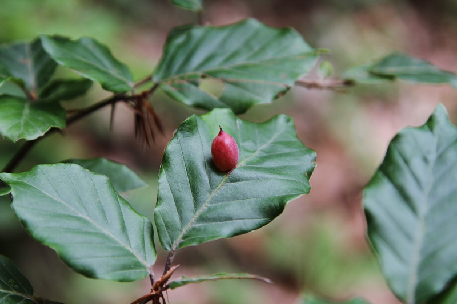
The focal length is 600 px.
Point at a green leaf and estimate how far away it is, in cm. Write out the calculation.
Location: (232, 63)
Opposite edges: (156, 70), (316, 57)
Span in the image = √((316 - 156)² + (70 - 57)²) = 161 px
True span ≈ 4.6 cm
Depth = focal length × true span / span in the image = 600 × 4.6 / 161 = 17.1 cm
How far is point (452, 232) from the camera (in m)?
0.120
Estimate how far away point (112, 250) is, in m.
0.125
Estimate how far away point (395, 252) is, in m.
0.121
